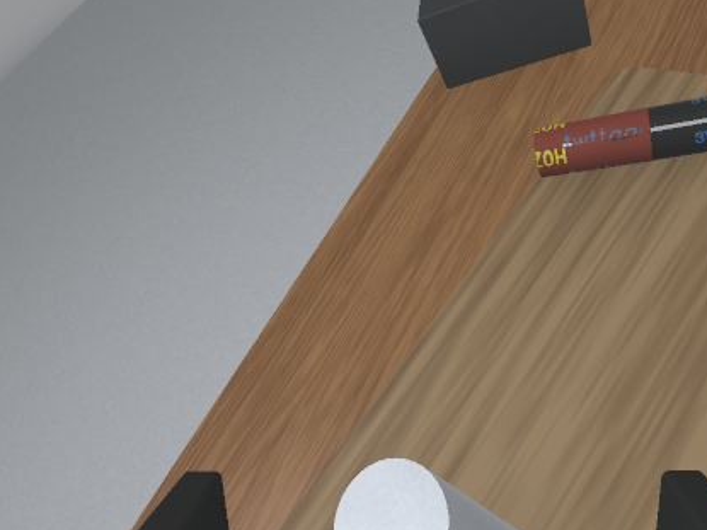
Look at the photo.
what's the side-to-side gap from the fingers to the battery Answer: 7.7 cm to the right.
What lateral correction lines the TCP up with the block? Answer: 3.5 cm to the right.
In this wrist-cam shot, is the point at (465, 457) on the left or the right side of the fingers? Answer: Right.
